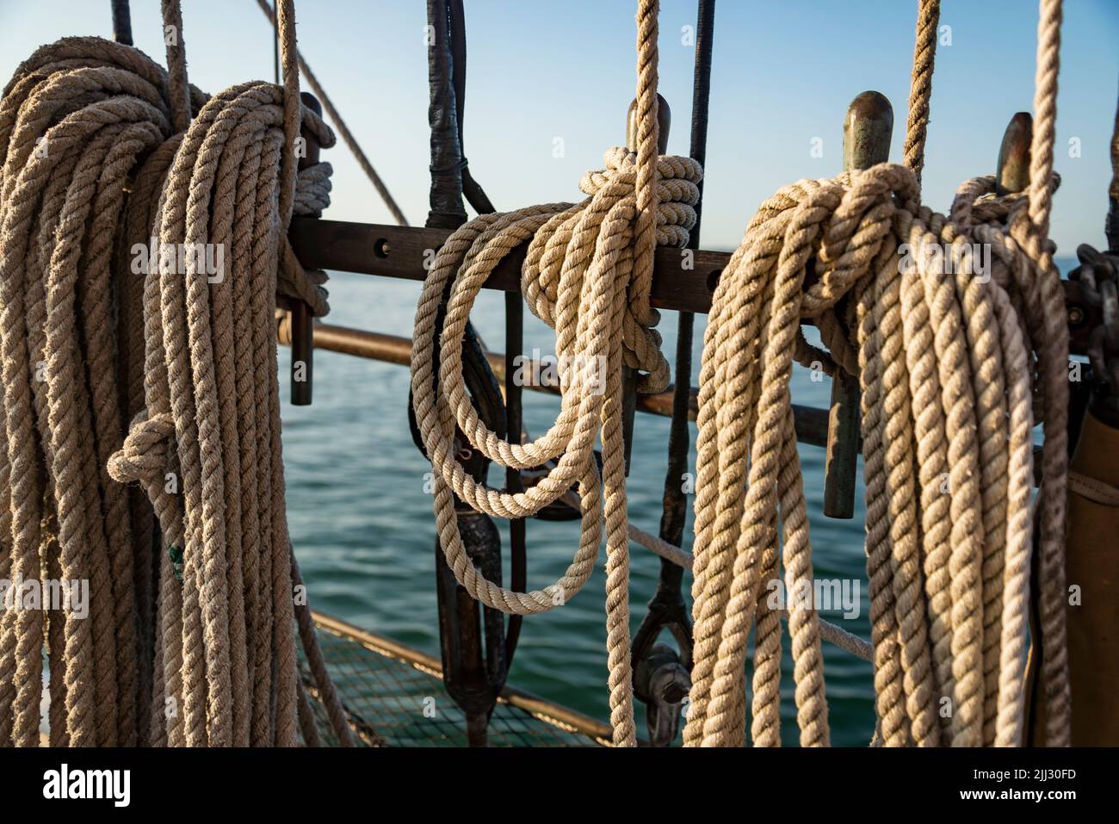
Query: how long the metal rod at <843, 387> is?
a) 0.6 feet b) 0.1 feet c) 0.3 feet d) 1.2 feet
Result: d) 1.2 feet
